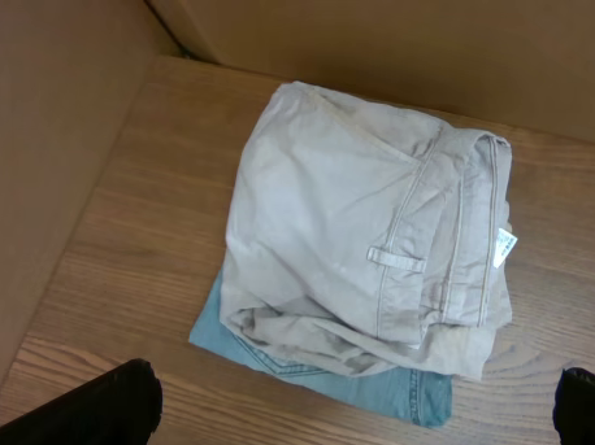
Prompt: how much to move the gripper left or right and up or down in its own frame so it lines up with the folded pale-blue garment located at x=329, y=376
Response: The gripper should go 3cm left and 22cm down.

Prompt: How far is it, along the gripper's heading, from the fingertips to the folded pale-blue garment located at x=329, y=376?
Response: Still 23cm.

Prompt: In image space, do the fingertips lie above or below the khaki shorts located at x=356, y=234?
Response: The fingertips appear below the khaki shorts located at x=356, y=234 in the photo.

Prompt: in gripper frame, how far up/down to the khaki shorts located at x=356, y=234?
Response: Shift 10cm down.

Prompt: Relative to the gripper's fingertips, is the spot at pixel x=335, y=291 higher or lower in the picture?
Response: In the picture, the spot at pixel x=335, y=291 appears higher than the gripper's fingertips.

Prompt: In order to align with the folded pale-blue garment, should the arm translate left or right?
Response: I'd say left.

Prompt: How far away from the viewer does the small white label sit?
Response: Its depth is about 42cm.

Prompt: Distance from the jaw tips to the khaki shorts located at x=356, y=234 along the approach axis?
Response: Close to 29cm.

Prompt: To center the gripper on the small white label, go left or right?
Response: The answer is right.

